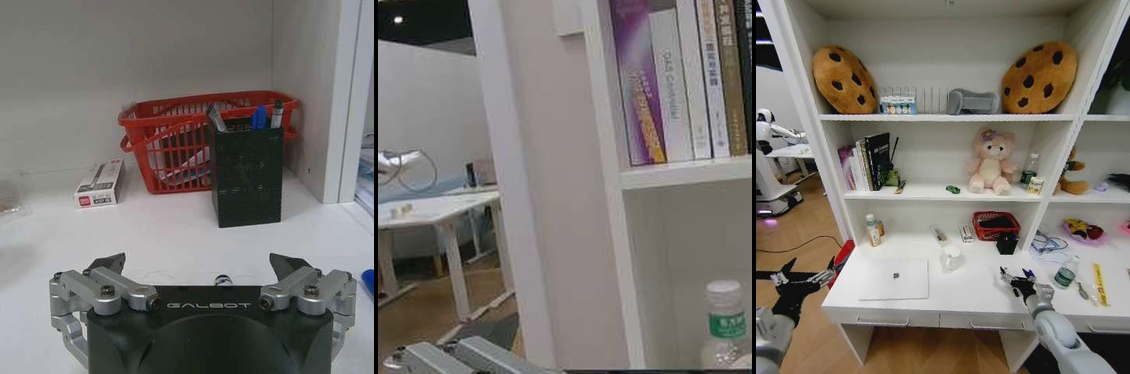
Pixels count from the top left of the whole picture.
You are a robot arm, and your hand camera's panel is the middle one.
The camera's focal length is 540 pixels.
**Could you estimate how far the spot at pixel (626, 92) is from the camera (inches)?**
24.6 inches.

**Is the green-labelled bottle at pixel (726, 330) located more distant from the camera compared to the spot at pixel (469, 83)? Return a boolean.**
False

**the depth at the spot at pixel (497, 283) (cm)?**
428.4 centimeters.

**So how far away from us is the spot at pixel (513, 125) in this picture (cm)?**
87.3 centimeters.

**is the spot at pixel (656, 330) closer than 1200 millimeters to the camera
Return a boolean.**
True

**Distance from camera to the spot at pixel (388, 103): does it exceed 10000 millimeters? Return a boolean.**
False

